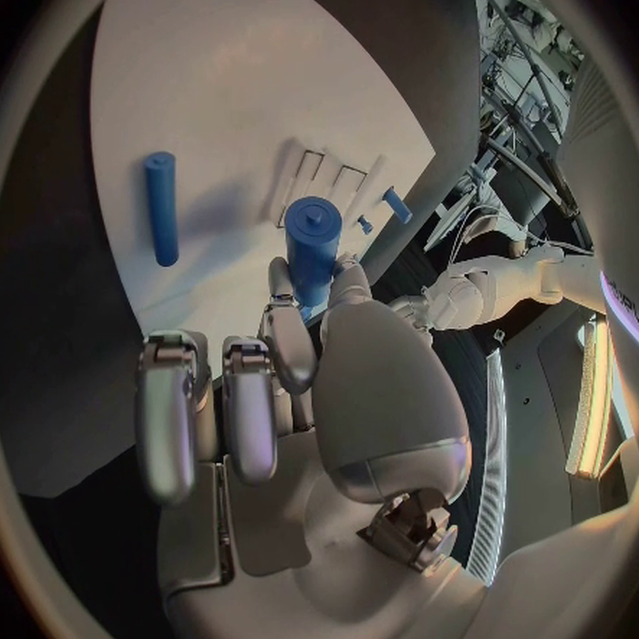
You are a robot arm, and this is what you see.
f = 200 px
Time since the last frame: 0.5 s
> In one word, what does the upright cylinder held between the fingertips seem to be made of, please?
Plastic
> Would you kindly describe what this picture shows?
A grey robotic hand grips a blue cylinder over a white table where other blue cylindrical pieces are lying.
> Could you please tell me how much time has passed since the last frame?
0.5 s
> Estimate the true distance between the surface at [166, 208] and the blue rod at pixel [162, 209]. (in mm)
2
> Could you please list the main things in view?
Robot hand, blue cylinders, white table, cables, light strip
